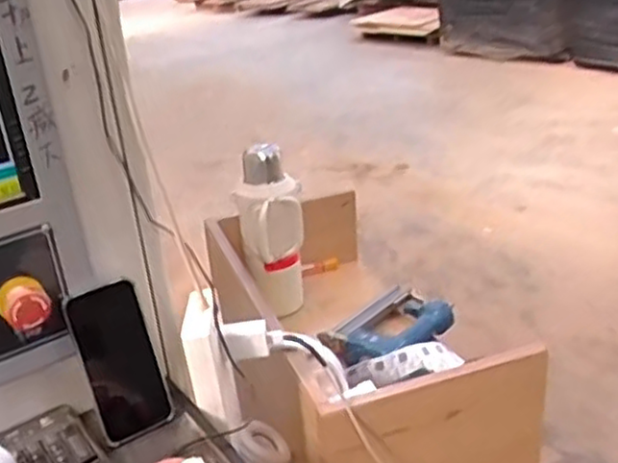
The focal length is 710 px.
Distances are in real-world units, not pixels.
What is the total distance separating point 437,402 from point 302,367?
0.165 metres

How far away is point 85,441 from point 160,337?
14.8 centimetres

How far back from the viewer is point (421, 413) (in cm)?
84.5

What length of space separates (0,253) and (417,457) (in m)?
0.530

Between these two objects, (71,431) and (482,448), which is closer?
(71,431)

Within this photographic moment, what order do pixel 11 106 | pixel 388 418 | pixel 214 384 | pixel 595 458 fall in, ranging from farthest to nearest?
pixel 595 458 > pixel 388 418 > pixel 214 384 > pixel 11 106

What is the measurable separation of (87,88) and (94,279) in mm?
192

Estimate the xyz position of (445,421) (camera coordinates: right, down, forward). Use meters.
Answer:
(0.163, 0.227, 0.859)

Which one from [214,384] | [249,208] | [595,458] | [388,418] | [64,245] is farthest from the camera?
[595,458]

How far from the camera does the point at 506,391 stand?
2.853 feet

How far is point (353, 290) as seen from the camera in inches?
54.03

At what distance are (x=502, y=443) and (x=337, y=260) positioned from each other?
1.759 feet

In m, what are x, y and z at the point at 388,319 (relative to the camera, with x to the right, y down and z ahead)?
(0.128, 0.142, 1.151)

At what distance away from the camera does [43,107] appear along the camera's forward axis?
624 millimetres

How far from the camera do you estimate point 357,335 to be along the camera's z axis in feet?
3.545

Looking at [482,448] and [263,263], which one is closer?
[482,448]

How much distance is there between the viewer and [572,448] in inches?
81.67

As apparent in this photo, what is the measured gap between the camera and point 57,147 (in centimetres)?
64.3

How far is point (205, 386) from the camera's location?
2.469ft

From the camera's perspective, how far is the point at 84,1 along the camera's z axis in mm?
624

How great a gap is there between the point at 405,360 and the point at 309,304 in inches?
14.92

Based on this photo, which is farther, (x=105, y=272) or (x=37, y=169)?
(x=105, y=272)

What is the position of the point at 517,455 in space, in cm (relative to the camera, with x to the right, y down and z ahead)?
(26.1, 28.1, 90.5)
